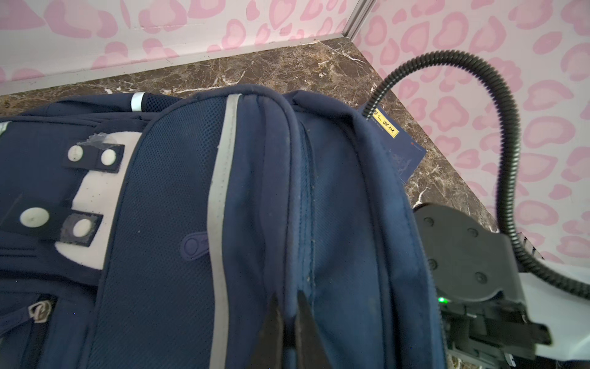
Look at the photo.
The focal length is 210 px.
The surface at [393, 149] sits 48.0 centimetres from the camera.
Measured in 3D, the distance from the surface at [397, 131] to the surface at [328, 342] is 52.4 centimetres.
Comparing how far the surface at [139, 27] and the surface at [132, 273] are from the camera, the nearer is the surface at [132, 273].
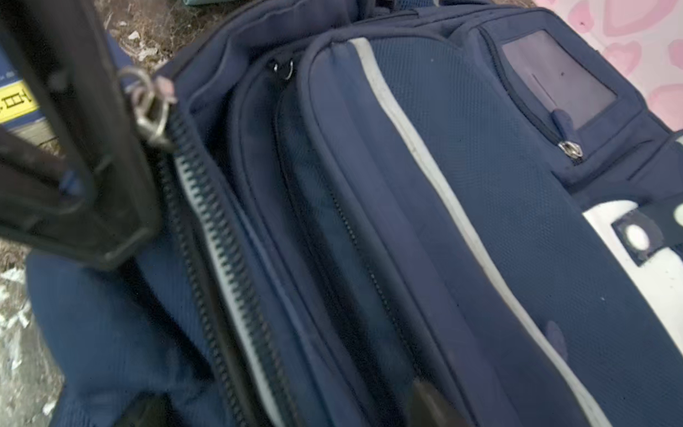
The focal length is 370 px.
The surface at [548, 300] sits 19.3 centimetres from the camera.
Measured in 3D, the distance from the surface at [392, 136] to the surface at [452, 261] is 5.1 centimetres.
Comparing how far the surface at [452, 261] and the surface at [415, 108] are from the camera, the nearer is the surface at [452, 261].
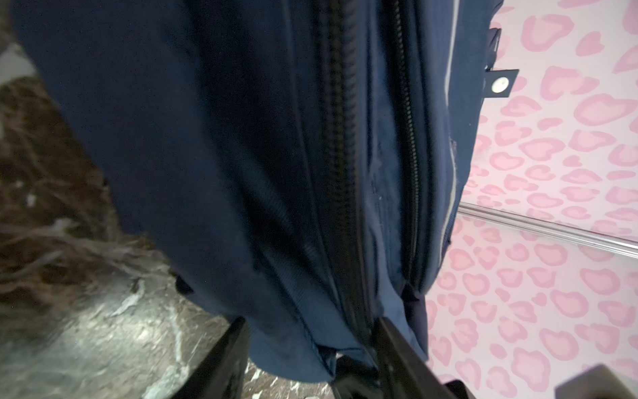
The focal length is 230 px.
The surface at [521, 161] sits 60.4 centimetres from the camera.
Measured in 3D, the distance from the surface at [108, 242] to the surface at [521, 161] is 80.3 centimetres.
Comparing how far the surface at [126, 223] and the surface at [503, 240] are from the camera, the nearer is the surface at [126, 223].
